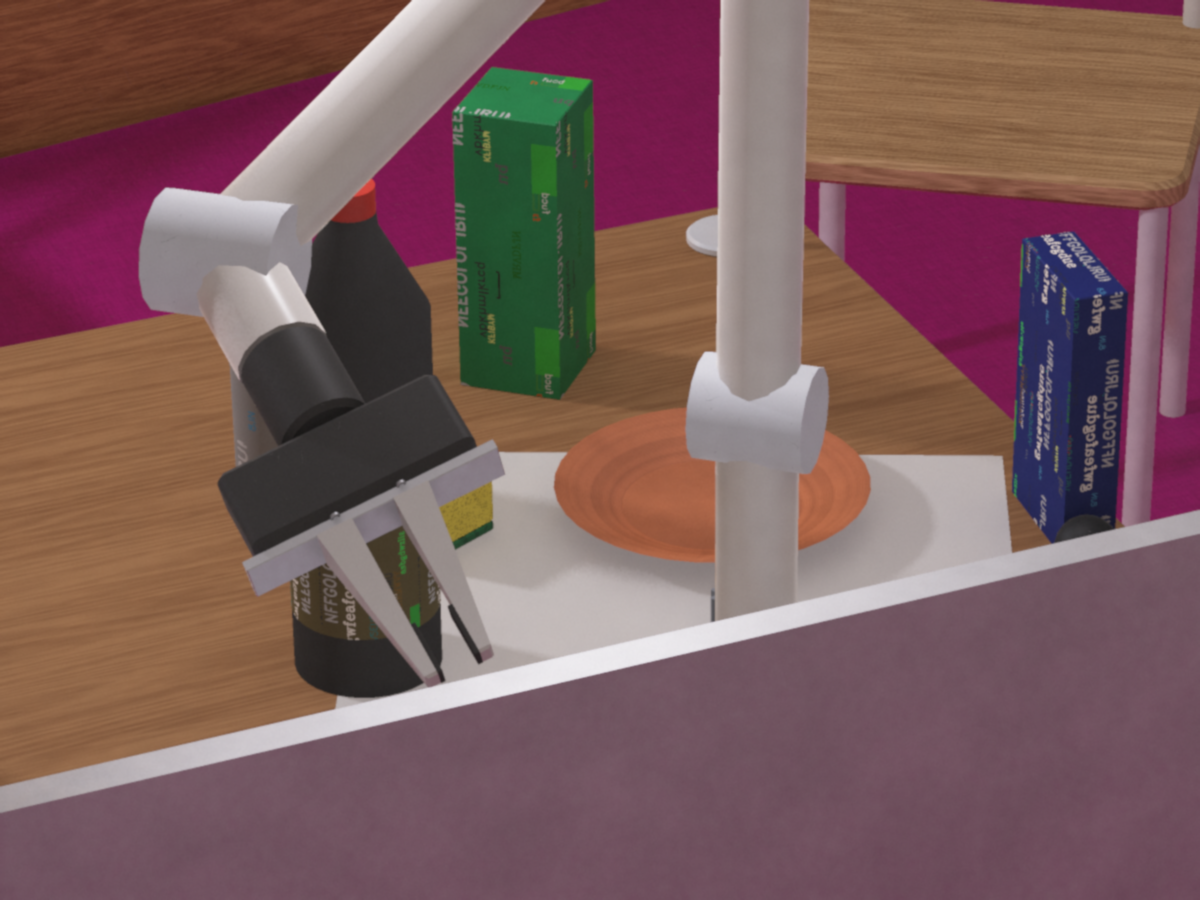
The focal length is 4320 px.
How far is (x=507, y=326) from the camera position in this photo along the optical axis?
282.9 centimetres

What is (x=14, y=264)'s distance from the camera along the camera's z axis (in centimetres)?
505.7

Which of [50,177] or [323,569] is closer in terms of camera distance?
[323,569]

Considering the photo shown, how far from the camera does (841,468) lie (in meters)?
2.727

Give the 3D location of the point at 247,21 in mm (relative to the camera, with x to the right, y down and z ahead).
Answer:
(-443, -539, 5426)

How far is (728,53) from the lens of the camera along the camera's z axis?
2302mm

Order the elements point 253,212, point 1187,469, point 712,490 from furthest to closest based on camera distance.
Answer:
point 1187,469
point 712,490
point 253,212

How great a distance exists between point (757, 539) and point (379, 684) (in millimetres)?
253

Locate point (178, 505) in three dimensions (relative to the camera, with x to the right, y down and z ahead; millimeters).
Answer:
(-266, 35, 2727)

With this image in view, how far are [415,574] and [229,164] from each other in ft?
9.330

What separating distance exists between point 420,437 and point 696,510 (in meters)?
0.719

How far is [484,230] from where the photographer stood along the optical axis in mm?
2800

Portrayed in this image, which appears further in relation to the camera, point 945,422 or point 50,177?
point 50,177

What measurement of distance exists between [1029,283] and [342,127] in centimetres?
66.7

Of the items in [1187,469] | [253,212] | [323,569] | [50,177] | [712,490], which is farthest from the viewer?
[50,177]

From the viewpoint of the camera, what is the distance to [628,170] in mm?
5264

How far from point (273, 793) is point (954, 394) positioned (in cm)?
100.1

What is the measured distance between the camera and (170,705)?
2.521 m

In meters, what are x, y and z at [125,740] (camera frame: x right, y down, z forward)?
(-0.274, 0.168, 2.489)

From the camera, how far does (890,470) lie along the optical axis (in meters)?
2.756

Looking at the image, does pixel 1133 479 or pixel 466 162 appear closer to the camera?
pixel 466 162

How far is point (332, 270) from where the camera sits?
7.918ft

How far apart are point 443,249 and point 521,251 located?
7.506ft
